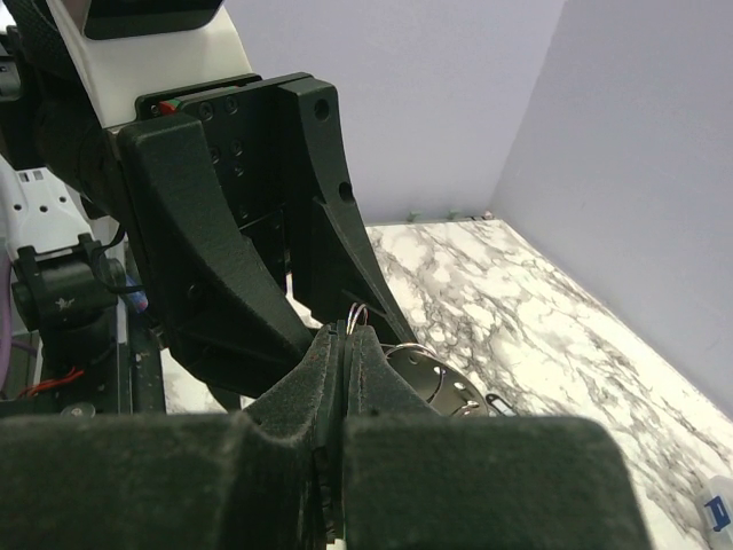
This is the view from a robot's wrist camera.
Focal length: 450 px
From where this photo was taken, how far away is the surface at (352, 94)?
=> 74.6 centimeters.
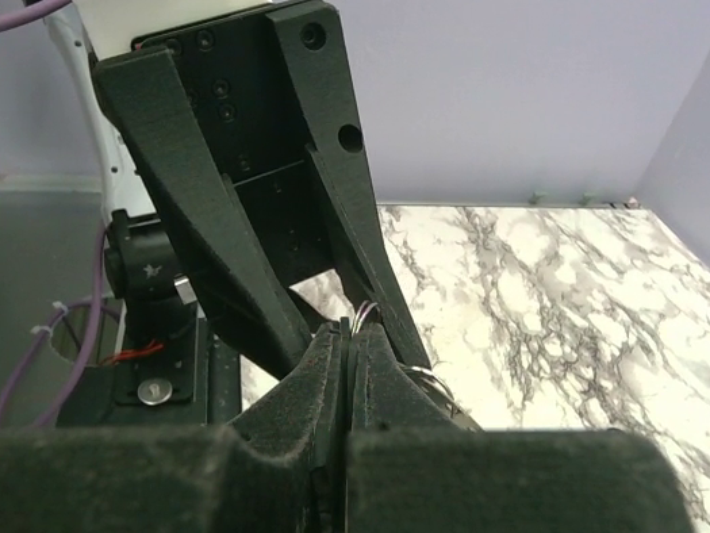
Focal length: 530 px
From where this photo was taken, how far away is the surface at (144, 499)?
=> 3.1 centimeters.
